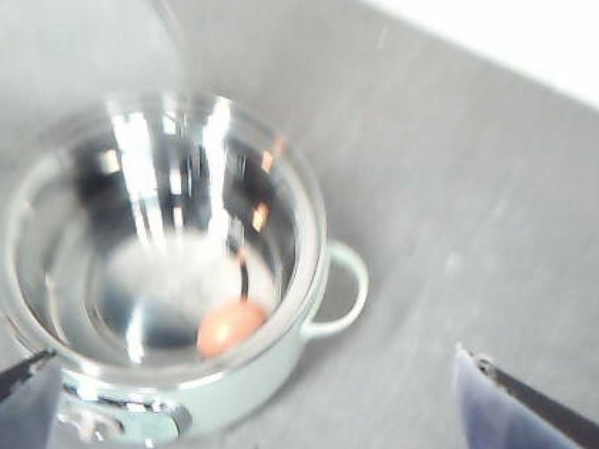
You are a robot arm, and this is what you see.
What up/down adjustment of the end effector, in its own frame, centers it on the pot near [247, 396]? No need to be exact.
down: 200 mm
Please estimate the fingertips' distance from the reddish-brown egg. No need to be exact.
335 mm
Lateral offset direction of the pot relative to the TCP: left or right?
left
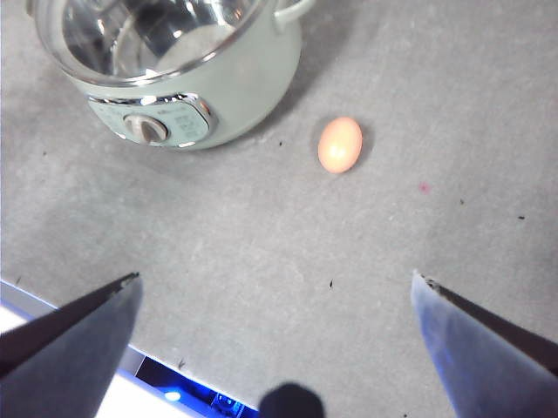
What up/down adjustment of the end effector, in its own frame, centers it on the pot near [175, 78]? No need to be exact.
up: 54 mm
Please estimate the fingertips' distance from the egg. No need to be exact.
271 mm
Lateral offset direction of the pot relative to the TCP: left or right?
left
